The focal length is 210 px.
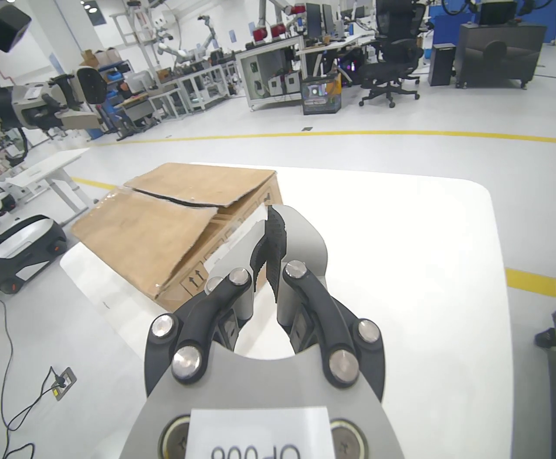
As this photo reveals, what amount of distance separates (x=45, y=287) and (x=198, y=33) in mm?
6272

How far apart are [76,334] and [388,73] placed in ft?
12.08

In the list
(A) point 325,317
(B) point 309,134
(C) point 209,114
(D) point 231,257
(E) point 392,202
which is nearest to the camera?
(A) point 325,317

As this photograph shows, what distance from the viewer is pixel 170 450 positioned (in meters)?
0.05

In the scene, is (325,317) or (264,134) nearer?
(325,317)

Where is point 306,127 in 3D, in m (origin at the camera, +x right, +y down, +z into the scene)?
(0.455, -1.182, 2.493)

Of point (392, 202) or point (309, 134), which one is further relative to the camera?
point (309, 134)

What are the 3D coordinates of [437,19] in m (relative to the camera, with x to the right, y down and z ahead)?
(2.460, -2.991, 2.612)

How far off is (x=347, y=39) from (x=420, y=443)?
375.7 centimetres

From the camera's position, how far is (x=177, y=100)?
4.50 m

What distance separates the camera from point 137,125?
175.19 inches

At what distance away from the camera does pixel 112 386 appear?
87.3cm

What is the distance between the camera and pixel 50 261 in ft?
5.44

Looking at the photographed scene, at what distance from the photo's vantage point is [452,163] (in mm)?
1418

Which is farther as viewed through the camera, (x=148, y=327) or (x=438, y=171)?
(x=438, y=171)

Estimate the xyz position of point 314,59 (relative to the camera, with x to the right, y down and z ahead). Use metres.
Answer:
(0.623, -2.231, 2.680)

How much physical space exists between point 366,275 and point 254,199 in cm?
21.9

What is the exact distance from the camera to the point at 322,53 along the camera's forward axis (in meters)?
2.57

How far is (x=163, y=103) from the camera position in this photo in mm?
4494

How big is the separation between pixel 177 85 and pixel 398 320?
5.59 m

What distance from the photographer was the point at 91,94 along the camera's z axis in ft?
1.09

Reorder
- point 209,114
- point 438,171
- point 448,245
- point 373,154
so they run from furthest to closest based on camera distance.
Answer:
point 209,114 → point 373,154 → point 438,171 → point 448,245

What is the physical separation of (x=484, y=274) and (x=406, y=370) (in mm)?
195
